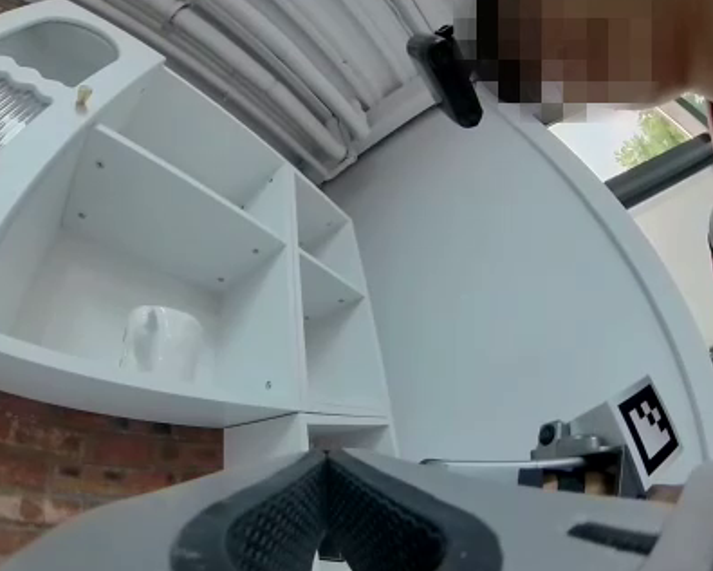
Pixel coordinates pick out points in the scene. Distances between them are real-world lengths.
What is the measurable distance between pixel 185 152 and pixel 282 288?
18.76 inches

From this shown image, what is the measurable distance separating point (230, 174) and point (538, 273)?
1.00 m

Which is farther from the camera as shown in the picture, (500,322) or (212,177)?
(500,322)

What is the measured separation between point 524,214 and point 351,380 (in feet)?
2.84

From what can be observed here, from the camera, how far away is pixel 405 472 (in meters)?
0.08

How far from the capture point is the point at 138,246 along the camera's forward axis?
0.44 m

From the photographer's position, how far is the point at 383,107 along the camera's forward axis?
1496 millimetres

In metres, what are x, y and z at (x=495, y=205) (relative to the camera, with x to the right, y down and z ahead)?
(0.549, -0.321, 1.033)

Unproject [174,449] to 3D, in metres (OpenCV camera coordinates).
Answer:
(-0.360, 0.324, 0.411)

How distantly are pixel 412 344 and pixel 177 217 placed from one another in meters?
0.85

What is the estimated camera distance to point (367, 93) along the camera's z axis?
1495 mm

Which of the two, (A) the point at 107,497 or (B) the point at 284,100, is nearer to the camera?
(A) the point at 107,497

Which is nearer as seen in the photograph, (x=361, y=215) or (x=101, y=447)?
(x=101, y=447)

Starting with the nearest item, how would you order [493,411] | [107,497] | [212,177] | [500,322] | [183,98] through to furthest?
1. [107,497]
2. [183,98]
3. [212,177]
4. [493,411]
5. [500,322]

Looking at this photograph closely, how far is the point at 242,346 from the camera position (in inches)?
19.43

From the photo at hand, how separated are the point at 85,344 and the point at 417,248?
3.694 ft

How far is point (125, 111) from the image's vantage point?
1.306 ft

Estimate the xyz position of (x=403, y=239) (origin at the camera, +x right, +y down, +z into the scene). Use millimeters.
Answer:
(209, -205, 1217)

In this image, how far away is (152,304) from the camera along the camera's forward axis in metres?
0.46

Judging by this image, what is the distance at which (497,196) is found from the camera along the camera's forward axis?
3.423 ft

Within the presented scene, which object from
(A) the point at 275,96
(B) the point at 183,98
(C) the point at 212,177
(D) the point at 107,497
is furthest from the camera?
(A) the point at 275,96

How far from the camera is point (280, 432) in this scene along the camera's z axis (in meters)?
0.37

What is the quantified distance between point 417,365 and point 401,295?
295 mm
